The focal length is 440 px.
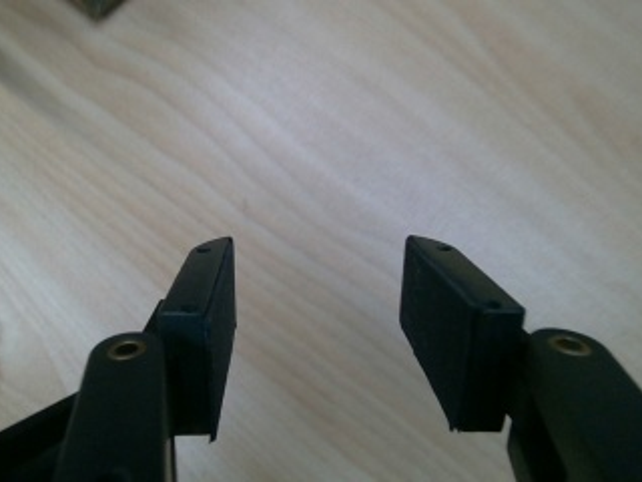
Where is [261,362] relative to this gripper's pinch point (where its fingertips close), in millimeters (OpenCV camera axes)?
(-21, 40, 52)

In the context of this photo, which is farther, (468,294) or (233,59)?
(233,59)

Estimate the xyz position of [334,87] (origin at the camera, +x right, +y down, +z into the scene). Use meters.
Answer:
(0.005, -0.068, 0.194)

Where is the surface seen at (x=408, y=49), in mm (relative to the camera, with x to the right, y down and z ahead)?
(39, -87, 202)

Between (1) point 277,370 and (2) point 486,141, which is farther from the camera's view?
(2) point 486,141

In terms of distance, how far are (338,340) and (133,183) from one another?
0.343 ft

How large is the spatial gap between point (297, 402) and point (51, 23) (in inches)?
7.81

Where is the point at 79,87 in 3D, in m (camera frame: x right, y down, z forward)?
(-0.106, -0.068, 0.182)

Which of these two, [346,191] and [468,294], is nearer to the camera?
[468,294]

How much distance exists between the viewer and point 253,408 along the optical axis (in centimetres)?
16.1

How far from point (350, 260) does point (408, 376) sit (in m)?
0.050

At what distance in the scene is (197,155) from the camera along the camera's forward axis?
0.591 feet

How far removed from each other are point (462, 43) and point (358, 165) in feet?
0.259

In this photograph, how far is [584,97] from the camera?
0.207 meters

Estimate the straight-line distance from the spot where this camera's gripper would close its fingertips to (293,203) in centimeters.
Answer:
7.1

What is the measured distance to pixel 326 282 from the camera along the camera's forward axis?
17.4 centimetres

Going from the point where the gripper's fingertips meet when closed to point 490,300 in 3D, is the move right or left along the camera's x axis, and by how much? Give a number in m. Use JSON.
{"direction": "right", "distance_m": 0.029}

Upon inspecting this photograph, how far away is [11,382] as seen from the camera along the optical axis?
15.4 centimetres

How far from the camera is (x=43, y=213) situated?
168mm

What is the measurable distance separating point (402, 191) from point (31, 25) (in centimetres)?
18.3

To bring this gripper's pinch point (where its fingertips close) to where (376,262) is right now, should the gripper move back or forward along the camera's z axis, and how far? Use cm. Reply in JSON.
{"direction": "forward", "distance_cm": 6.6}

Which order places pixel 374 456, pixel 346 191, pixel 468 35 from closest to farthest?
pixel 374 456 < pixel 346 191 < pixel 468 35

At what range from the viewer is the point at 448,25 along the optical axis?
20.7cm

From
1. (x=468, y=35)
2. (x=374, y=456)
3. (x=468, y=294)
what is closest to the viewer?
(x=468, y=294)

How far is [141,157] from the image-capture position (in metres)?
0.178

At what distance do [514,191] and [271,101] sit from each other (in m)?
0.111

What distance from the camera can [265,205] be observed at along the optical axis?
17.9cm
